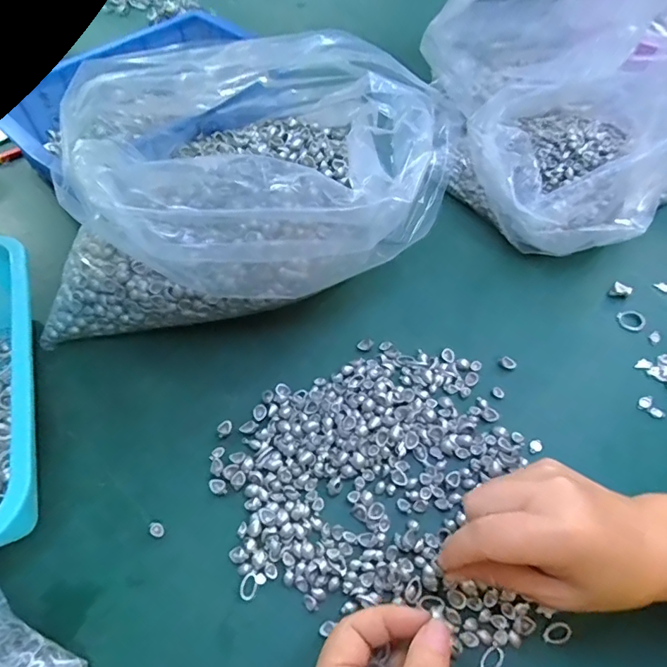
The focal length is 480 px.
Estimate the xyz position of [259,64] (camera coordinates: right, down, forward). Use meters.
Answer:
(-0.062, -0.226, 0.405)

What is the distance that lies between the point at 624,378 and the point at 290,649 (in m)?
0.321

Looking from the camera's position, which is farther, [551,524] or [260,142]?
[260,142]

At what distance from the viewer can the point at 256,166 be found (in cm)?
39.0

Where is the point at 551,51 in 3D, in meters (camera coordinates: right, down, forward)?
(0.250, -0.324, 0.554)

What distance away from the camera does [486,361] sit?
407 mm

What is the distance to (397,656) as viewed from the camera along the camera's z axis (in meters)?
0.253

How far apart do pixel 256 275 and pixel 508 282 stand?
0.775ft

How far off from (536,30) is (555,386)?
1.455 ft

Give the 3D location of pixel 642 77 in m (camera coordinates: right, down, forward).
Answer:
(0.298, -0.247, 0.464)

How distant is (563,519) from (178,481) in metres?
0.255

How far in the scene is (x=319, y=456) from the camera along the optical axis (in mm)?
356

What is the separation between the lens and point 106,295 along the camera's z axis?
0.399 m

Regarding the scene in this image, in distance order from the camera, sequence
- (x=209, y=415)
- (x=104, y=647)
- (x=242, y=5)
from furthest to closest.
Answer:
1. (x=242, y=5)
2. (x=209, y=415)
3. (x=104, y=647)

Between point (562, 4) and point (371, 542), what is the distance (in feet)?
1.921

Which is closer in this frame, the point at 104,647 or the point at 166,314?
the point at 104,647

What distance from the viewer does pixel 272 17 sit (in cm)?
86.1

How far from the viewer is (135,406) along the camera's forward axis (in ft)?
1.286

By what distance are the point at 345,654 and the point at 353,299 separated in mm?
280

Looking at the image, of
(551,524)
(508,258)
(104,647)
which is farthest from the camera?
(508,258)

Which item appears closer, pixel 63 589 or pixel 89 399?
pixel 63 589

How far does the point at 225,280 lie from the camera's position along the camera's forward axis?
389 millimetres

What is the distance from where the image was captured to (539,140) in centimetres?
46.2
